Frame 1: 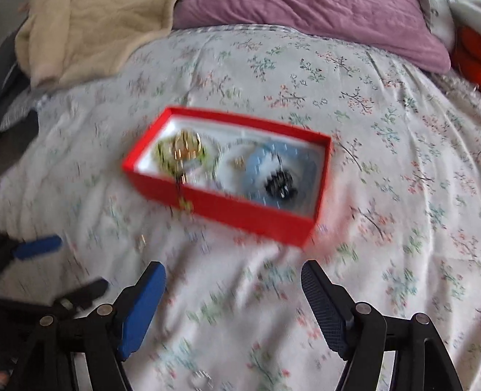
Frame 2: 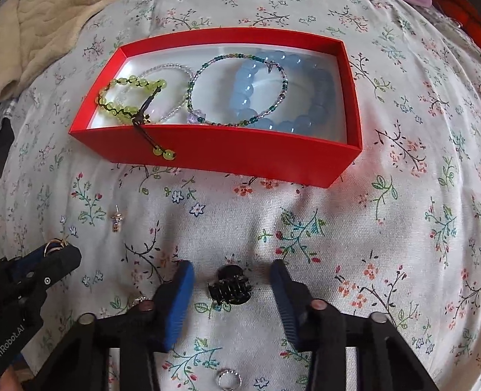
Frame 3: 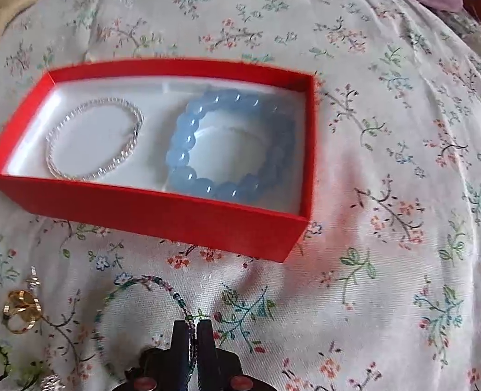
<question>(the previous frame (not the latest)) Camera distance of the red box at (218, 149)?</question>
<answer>10.9 centimeters</answer>
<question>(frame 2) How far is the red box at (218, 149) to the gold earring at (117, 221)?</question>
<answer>9.9 centimeters</answer>
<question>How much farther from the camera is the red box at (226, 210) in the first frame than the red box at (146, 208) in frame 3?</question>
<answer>6.2 centimeters</answer>
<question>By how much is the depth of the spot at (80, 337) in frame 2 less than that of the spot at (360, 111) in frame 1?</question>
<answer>23.6 centimeters</answer>
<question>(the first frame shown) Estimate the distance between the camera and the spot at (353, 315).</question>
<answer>6.5 centimeters</answer>
